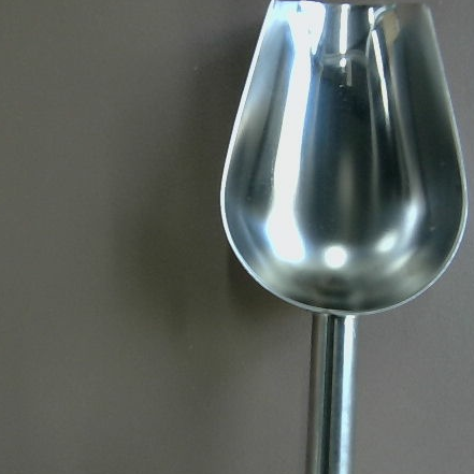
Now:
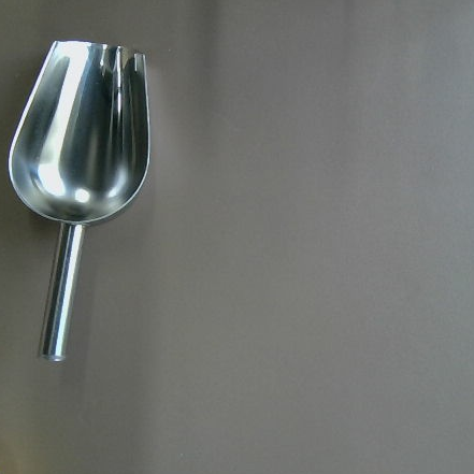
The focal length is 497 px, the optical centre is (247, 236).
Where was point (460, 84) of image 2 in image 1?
out of view
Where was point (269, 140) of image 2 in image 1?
out of view
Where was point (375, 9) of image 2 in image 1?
out of view
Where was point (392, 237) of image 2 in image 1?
out of view
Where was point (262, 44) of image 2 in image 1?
out of view
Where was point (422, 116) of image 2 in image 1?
out of view
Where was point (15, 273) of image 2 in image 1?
[215, 383]
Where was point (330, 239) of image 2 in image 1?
out of view
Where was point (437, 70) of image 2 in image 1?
out of view
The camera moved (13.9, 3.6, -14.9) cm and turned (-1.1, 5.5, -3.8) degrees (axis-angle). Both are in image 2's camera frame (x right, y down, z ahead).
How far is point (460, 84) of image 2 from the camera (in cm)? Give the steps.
Match in image 1: out of view, so can't triangulate
Depth by eye ~ 39.8 cm
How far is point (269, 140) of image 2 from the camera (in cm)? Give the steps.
Match in image 1: out of view, so can't triangulate
Depth by eye ~ 39.5 cm
